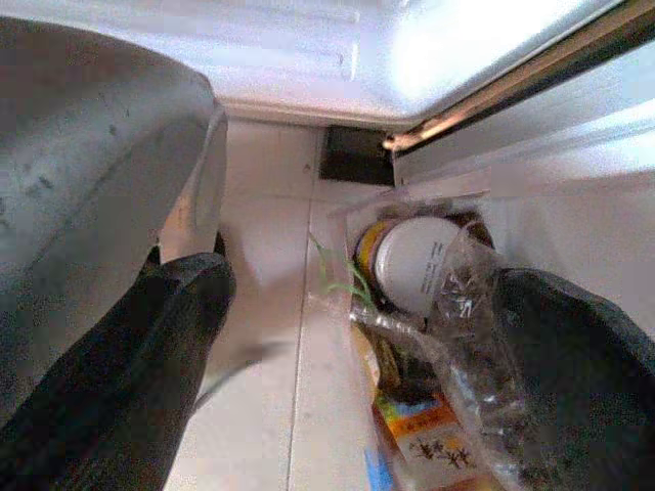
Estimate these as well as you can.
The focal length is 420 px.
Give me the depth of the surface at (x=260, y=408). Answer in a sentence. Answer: I'd say 620 millimetres.
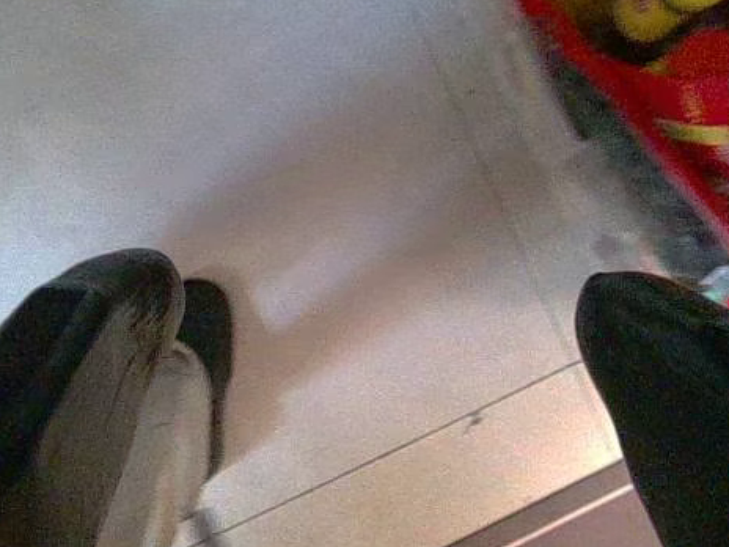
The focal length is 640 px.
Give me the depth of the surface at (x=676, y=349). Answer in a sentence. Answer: I'd say 79 millimetres.
